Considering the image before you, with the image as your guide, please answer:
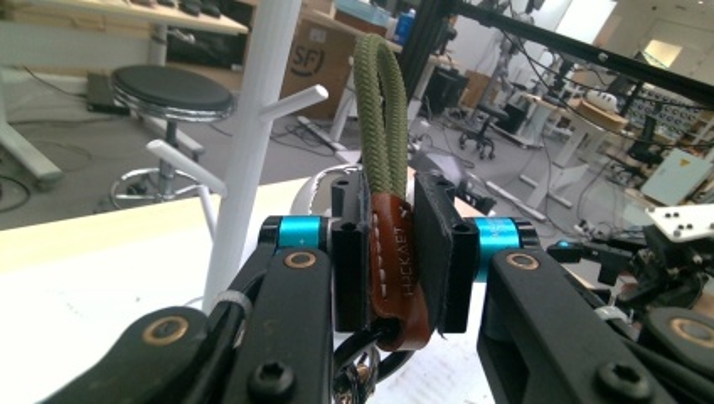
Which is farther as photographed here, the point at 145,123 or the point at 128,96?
the point at 145,123

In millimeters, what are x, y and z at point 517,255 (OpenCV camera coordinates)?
(33, 11, 76)

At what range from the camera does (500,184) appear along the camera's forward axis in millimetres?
2899

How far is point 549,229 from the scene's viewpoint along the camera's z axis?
2.493 metres

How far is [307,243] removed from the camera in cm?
9.0

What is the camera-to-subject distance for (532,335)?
5.6 centimetres

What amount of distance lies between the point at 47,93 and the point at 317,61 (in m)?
1.469

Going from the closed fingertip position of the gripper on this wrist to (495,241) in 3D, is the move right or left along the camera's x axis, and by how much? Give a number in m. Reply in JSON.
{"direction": "right", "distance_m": 0.023}

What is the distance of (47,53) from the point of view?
4.509 ft

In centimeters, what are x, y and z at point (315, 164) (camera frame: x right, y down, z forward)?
(-25.7, -23.6, 226.8)

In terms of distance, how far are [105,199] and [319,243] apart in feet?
4.855

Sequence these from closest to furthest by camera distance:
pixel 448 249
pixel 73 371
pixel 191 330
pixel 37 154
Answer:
1. pixel 191 330
2. pixel 448 249
3. pixel 73 371
4. pixel 37 154

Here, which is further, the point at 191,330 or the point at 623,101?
the point at 623,101

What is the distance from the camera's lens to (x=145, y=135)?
172.8 centimetres

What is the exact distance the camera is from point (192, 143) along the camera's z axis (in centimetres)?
169.3

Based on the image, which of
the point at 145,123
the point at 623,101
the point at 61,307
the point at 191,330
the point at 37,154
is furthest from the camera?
the point at 623,101

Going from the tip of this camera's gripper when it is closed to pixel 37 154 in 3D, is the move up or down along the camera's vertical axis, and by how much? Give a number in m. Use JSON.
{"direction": "up", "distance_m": 0.176}

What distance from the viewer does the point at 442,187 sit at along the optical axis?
0.106m

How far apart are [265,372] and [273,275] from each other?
0.023 meters

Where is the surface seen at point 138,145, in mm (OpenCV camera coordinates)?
(-983, -255, 1636)

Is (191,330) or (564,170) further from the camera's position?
(564,170)

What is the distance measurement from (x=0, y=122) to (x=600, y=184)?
377.4 centimetres

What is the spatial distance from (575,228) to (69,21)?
121.64 inches

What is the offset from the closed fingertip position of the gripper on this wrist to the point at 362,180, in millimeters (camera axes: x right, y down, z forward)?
(-8, -14, 2)

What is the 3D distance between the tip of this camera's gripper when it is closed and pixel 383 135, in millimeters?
30

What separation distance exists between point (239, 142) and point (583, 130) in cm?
263.6

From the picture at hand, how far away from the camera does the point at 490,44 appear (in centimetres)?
386.5
